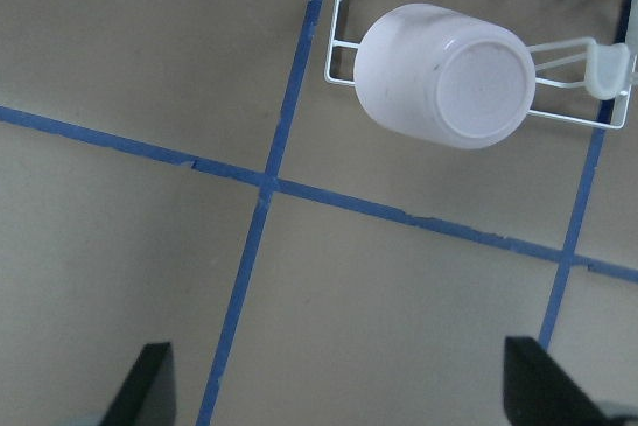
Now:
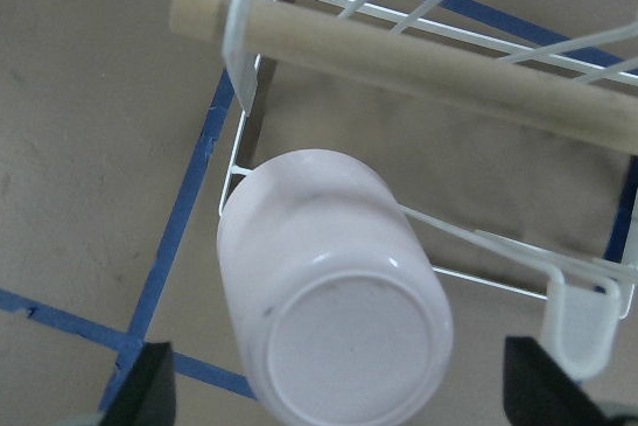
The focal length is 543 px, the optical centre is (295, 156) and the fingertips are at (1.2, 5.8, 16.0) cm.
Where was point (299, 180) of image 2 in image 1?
[422, 13]
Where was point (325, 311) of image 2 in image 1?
[467, 66]
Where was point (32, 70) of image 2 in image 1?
out of view
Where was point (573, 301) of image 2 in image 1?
[602, 54]
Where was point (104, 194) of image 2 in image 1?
[236, 70]
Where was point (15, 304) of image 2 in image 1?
[180, 158]
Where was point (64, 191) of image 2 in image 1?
[207, 71]
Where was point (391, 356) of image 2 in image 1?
[503, 91]
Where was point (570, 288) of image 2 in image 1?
[601, 46]
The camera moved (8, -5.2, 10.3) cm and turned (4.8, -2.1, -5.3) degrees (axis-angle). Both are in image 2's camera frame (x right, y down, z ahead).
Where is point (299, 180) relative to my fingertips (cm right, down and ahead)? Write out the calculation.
In image 1: (422, 13)
Lens distortion: small
With the camera's turn undone = (422, 13) rotated by (-4.8, 2.1, 5.3) degrees = (451, 73)
Disparity in x = 451 − 299 = 152 px
Pixels from centre = 451 − 295 = 156 px
Depth = (focal length × move right − pixels from centre × move ahead) / disparity = (543 × 8 − 156 × 10.3) / 152 = (4344 − 1606.8) / 152 = 2737.2 / 152 = 18.0 cm
Right of the camera = (x − centre x) × depth / focal length = (299 − 295) × 18.0 / 543 = 0.1 cm
Down from the camera = (y − centre y) × depth / focal length = (180 − 156) × 18.0 / 543 = 0.8 cm
From the fingertips = (right, down, depth) − fingertips = (0.1, 0.8, 18.0) − (1.2, 5.8, 16.0) = (-1.1, -5.0, 2.0) cm
Between the fingers? no
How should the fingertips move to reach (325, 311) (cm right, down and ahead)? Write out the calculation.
In image 1: (467, 66)
Lens distortion: small
With the camera's turn undone = (467, 66) rotated by (-4.8, 2.1, 5.3) degrees = (493, 128)
Disparity in y = 128 − 311 = -183 px
Pixels from centre = 128 − 156 = -28 px
Depth = (focal length × move down − pixels from centre × move ahead) / disparity = (543 × (-5.2) − (-28) × 10.3) / (-183) = (-2823.6 − (-288.4)) / (-183) = -2535.2 / (-183) = 13.9 cm
Right of the camera = (x − centre x) × depth / focal length = (325 − 295) × 13.9 / 543 = 0.8 cm
Down from the camera = (y − centre y) × depth / focal length = (311 − 156) × 13.9 / 543 = 4.0 cm
From the fingertips = (right, down, depth) − fingertips = (0.8, 4.0, 13.9) − (1.2, 5.8, 16.0) = (-0.4, -1.8, -2.1) cm
Between the fingers? no
